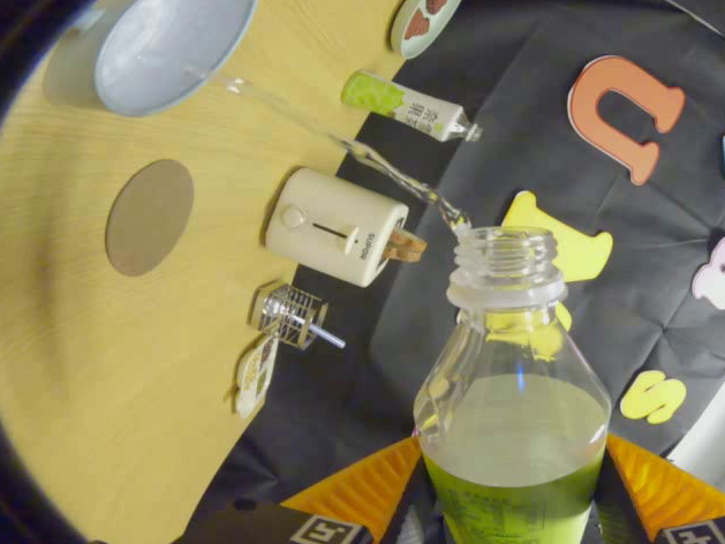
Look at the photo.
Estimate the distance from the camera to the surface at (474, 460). about 0.088 m
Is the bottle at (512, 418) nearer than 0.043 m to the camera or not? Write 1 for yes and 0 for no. 0
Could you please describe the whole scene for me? The view looks over a wooden table with a cream toaster, a round brown coaster, a tube and a small metal rack on it, and appears turned on its side. Behind the table is a dark, creased backdrop decorated with colourful letters. In the foreground, orange gripper fingers hold a clear bottle as liquid streams near its mouth.
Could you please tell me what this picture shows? A gripper holds a clear plastic bottle of green liquid while a stream of clear liquid runs between its mouth and a light-coloured cup, with a toaster and other items on a table behind.
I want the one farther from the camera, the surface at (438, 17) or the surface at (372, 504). the surface at (438, 17)
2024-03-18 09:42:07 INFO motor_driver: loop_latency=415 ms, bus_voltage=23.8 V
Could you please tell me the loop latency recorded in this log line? 415 ms
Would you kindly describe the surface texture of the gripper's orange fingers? They have a ribbed texture with raised ridges.
